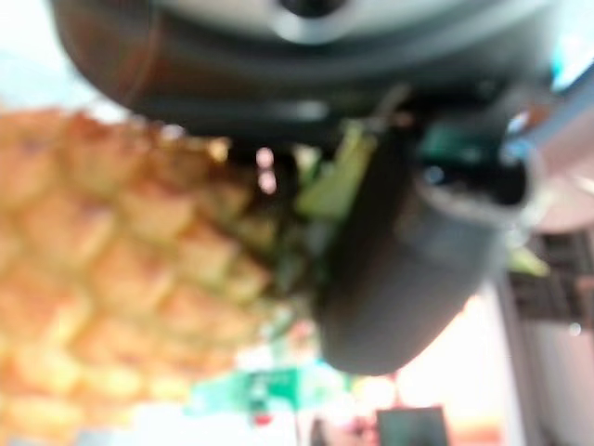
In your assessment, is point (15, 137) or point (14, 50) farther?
point (14, 50)

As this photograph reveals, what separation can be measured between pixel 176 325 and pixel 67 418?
0.04 meters

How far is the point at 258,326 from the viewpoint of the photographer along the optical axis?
0.318 ft

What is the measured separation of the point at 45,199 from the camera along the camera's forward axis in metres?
0.07

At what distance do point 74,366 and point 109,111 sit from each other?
0.28 meters

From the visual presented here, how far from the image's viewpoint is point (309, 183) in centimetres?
9.5

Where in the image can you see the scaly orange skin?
(112,280)

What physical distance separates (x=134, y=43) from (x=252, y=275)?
0.06 meters

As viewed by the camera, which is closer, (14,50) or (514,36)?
(514,36)

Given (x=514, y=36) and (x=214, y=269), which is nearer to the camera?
(x=514, y=36)

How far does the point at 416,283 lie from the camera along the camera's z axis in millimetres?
66

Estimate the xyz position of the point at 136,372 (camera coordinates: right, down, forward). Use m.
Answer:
(-0.052, 0.041, 0.084)

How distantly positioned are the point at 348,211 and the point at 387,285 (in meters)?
0.02

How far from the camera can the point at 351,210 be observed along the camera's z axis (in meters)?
0.07

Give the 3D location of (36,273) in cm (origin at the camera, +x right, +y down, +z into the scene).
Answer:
(-7.0, 1.0, 7.1)

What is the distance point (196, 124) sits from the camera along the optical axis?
6.6 cm

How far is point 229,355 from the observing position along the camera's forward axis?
95 millimetres

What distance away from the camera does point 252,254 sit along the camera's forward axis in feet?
0.30
